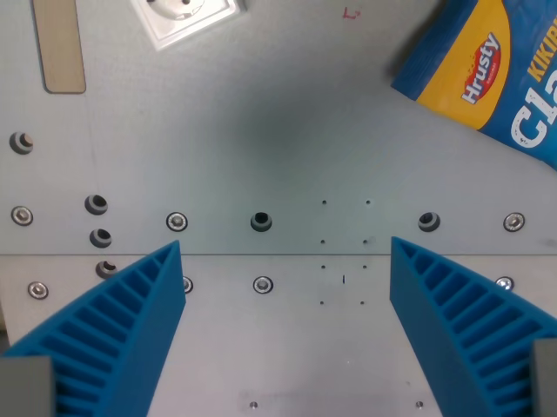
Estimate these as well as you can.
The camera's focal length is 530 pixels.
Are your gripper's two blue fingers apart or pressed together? Apart
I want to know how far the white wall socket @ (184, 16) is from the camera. I'd estimate 381 millimetres.
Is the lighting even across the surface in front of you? No, there is a darker, shadowy patch in the upper middle of the surface.
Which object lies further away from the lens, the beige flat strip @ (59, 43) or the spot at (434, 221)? The spot at (434, 221) is farther.
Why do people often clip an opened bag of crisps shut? It keeps out moist air so that the crisps stay crunchy for longer.
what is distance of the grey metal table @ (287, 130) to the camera Around 440 millimetres.
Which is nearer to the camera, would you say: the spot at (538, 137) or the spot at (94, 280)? The spot at (538, 137).
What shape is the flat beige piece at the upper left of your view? It is a long, narrow strip with slightly rounded corners.
